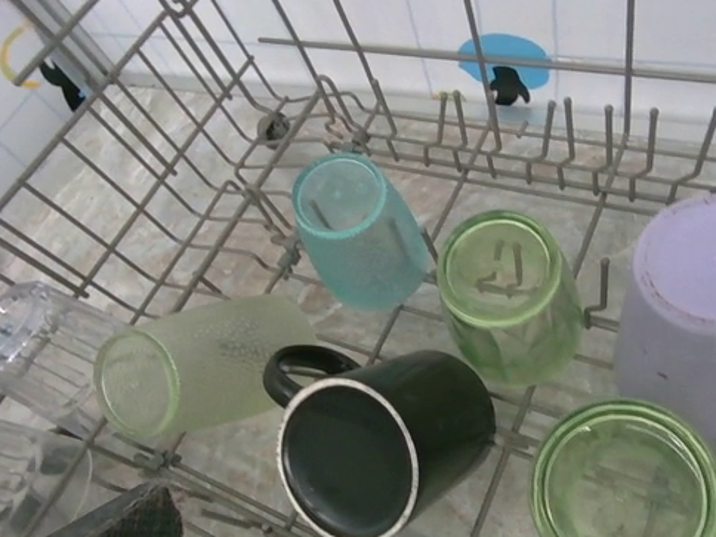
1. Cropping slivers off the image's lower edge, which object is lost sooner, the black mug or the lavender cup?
The black mug.
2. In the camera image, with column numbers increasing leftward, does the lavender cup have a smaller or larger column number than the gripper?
Smaller.
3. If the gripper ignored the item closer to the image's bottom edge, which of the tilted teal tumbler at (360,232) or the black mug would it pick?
The tilted teal tumbler.
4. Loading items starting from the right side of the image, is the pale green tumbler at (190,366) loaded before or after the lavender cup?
After.
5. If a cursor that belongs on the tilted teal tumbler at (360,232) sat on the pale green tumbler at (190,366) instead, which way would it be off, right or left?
Left.
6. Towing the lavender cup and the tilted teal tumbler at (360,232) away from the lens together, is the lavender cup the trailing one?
Yes.
